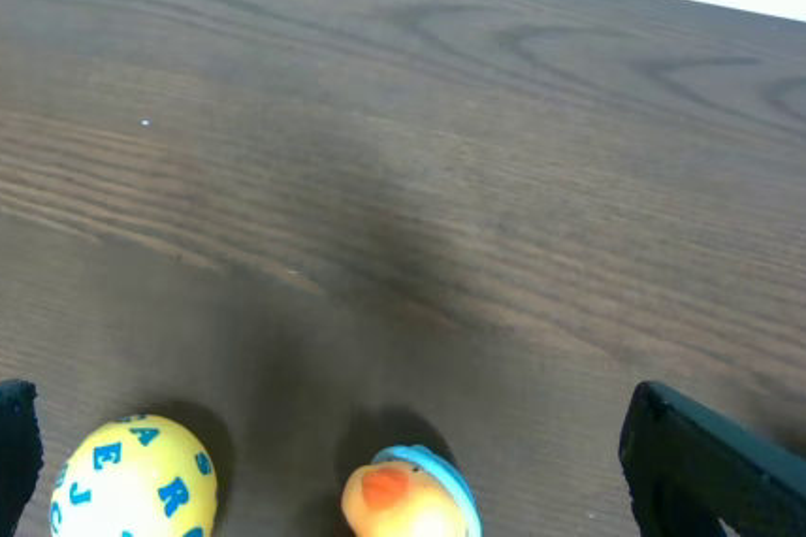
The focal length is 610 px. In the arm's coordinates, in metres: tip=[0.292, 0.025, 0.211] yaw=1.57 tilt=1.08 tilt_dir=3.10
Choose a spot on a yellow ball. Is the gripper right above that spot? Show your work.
Yellow ball: pixel (136, 483)
Where the gripper would land: below the picture
Offset right in the picture ≈ -0.058 m
Offset up in the picture ≈ 0.019 m
Picture right, in the arm's axes = (cos(yaw), sin(yaw)) = (cos(1.57), sin(1.57)) = (0.001, 1.000)
Picture up, in the arm's axes = (-sin(yaw), cos(yaw)) = (-1.000, 0.001)
Move = offset right * picture right + offset up * picture up = -0.058 * (0.001, 1.000) + 0.019 * (-1.000, 0.001) = (-0.019, -0.058) m
New position = tip + move = (0.292, 0.025) + (-0.019, -0.058) = (0.273, -0.033) m
Length of the move = sqrt((-0.019)^2 + (-0.058)^2) = 0.061 m
Lined up (within 0.02 m)? 0.061 >= 0.02, so no
